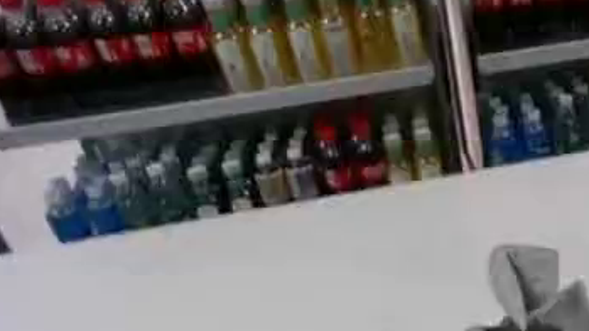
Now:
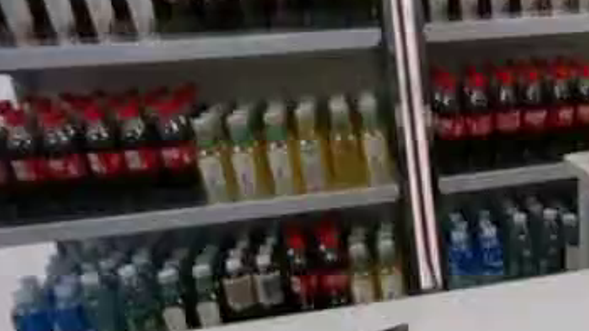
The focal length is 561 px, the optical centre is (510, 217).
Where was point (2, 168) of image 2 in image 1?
[7, 59]
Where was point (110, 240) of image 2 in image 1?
[134, 137]
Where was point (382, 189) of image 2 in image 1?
[415, 71]
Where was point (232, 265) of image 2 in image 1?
[262, 161]
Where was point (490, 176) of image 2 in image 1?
[533, 53]
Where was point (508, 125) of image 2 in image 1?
out of view
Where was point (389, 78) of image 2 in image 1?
out of view
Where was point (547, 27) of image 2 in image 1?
out of view
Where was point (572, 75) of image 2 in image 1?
out of view
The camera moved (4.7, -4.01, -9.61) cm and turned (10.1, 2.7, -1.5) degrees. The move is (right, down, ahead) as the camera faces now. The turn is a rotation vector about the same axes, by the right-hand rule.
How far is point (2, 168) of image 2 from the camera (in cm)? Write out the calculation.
Same point in image 1: (7, 59)
Lens distortion: too large to triangulate
Estimated depth ≈ 115.3 cm
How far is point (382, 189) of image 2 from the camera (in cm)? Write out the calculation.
Same point in image 1: (415, 71)
Lens distortion: small
Without the rotation = (415, 71) rotated by (-10.1, -2.7, 1.5) degrees = (393, 169)
Shift in y = 169 - 189 = -20 px
Pixels from centre = 169 - 217 = -48 px
Depth = (focal length · move down - pixels from centre · move ahead) / shift = (561 · (-4.01) - (-48) · (-9.61)) / (-20) = (-2249.61 - 461.28) / (-20) = -2710.89 / (-20) = 135.5 cm
